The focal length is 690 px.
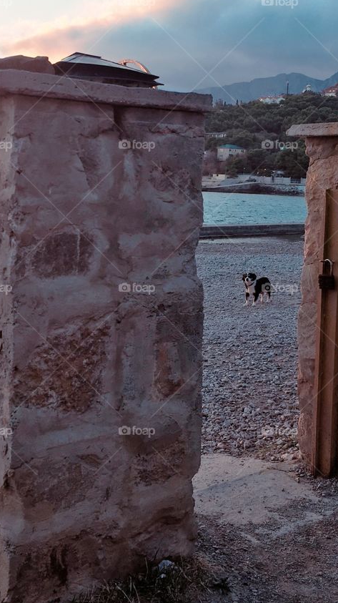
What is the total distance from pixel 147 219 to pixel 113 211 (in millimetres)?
163

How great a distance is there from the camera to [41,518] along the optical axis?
260cm

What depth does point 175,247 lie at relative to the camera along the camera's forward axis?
2.85 metres

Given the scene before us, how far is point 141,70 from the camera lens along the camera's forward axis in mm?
2827

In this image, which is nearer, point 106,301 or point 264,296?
point 106,301

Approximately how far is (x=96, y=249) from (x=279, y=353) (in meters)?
5.07

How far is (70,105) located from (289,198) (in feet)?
99.3

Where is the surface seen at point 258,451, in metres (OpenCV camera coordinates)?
(0.62, 1.03, 4.86)

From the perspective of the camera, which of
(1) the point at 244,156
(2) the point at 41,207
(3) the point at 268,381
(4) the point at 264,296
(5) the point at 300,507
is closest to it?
(2) the point at 41,207

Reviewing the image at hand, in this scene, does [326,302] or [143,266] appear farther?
[326,302]

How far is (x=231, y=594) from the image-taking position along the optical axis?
2962 mm

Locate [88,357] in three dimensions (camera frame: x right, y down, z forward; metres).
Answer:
(-0.31, 0.21, 2.66)

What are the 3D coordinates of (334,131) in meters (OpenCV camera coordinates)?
(1.00, -1.03, 4.13)

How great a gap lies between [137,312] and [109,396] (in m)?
0.34

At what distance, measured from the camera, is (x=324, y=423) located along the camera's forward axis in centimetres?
425

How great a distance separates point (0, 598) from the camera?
2575mm

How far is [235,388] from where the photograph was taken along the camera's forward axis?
627 centimetres

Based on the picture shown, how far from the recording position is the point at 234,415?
5.62 metres

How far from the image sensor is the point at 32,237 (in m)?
2.46

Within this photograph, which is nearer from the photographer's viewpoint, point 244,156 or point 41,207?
point 41,207

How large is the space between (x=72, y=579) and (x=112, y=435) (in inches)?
21.5

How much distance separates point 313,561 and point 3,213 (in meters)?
2.15

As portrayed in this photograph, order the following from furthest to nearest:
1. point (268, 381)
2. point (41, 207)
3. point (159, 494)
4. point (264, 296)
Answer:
1. point (264, 296)
2. point (268, 381)
3. point (159, 494)
4. point (41, 207)
